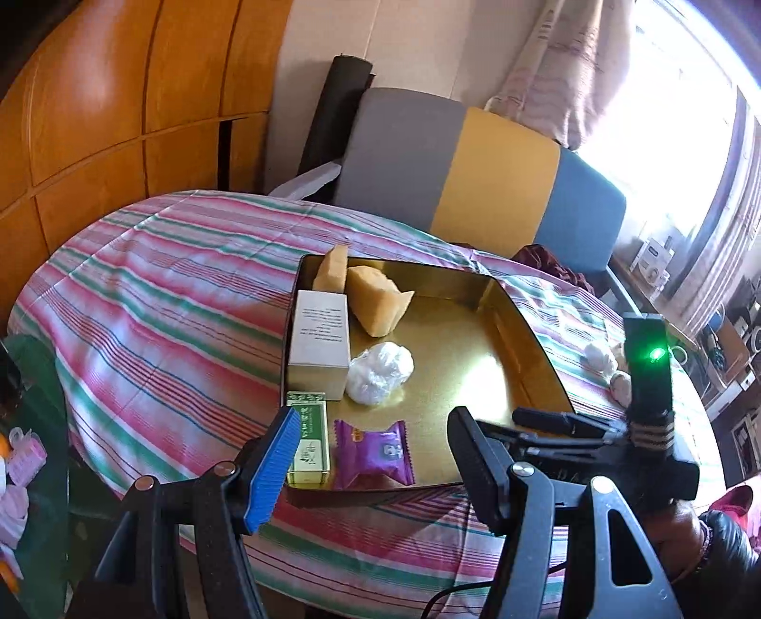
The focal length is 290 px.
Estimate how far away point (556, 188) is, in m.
0.811
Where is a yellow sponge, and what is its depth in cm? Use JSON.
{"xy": [376, 302], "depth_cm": 31.0}
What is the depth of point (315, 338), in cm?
24.6
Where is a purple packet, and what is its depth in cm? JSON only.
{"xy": [363, 452], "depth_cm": 20.3}
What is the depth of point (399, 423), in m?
0.235
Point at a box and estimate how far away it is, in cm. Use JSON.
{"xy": [318, 360], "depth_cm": 23.1}
